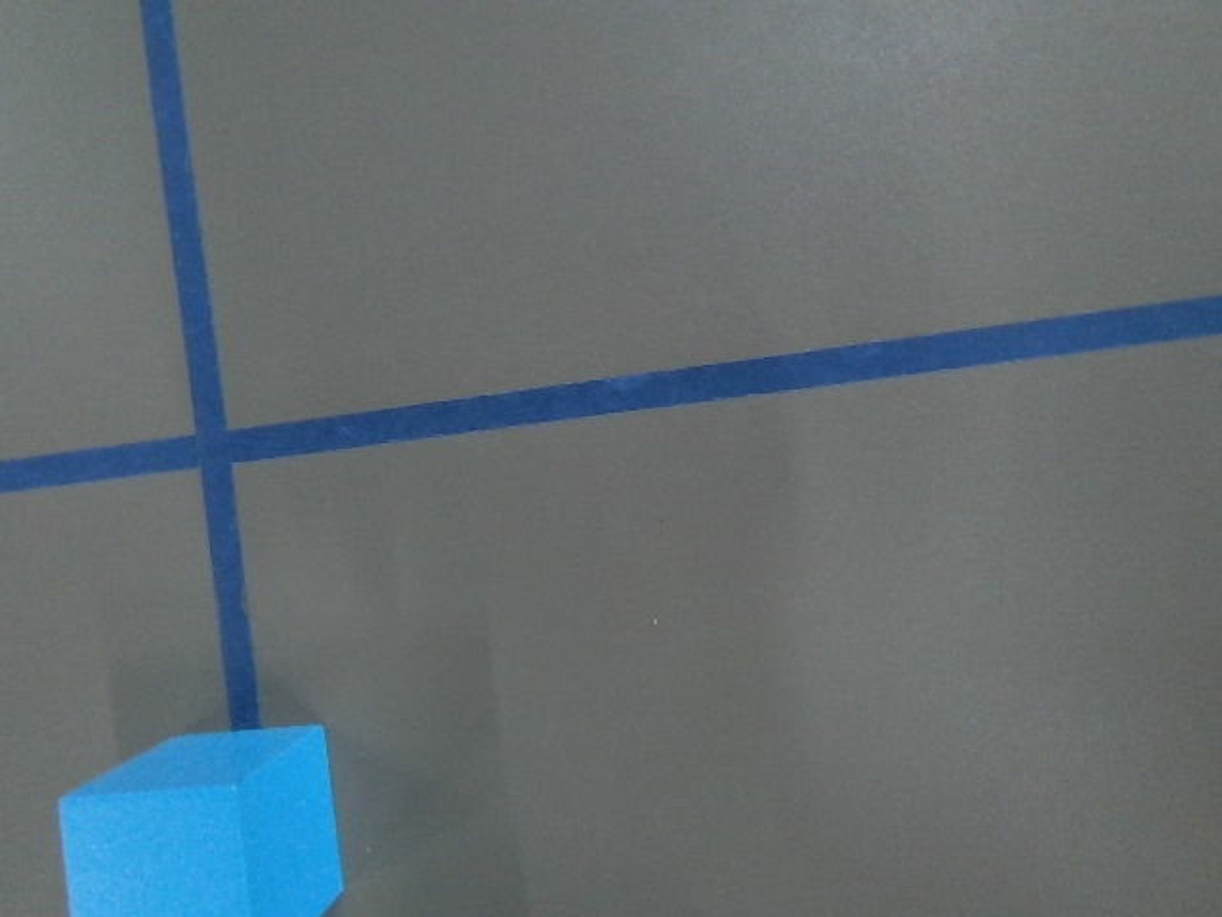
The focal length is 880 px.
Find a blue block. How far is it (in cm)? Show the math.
Location: (214, 822)
Endpoints: (61, 840), (333, 819)
Span in the image = √((333 - 61)² + (840 - 819)²) = 273 px
Real span ≈ 6.9 cm
Distance from the camera = focal length · real span / span in the image = 880 · 6.9 / 273 = 22.2 cm
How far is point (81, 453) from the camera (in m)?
0.272
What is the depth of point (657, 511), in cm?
24.9
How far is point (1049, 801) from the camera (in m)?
0.236
